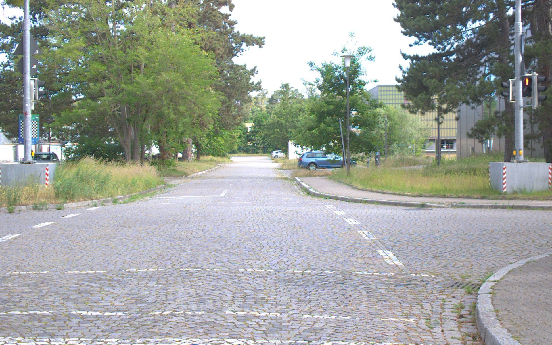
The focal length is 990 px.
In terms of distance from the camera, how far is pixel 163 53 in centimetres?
5494

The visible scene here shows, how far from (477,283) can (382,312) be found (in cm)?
261

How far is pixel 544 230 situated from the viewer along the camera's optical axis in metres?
17.9

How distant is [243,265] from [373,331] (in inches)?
171

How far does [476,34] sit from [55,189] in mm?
26660

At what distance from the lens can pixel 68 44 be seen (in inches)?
2187

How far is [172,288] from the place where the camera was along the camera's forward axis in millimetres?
10796

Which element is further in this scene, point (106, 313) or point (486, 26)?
point (486, 26)

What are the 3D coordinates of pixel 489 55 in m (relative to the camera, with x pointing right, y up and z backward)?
(9.51, 4.97, -43.41)

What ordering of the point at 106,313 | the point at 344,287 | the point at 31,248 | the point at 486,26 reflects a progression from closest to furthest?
the point at 106,313
the point at 344,287
the point at 31,248
the point at 486,26

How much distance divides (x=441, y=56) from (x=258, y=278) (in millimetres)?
35570

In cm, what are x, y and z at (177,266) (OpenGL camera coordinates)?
(-122, -122, -1248)

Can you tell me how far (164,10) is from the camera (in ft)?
212

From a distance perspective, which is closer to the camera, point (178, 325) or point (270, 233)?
point (178, 325)

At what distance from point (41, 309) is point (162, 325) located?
149 centimetres

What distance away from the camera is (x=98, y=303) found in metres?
9.61

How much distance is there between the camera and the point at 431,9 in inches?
1746

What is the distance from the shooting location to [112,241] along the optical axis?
631 inches

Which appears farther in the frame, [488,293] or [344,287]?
[344,287]

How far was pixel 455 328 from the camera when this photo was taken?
8.86 metres

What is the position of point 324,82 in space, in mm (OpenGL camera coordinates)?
(2872, 4891, -56291)

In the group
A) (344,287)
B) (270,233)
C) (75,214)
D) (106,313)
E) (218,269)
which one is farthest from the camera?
(75,214)

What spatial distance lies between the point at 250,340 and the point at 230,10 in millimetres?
62656
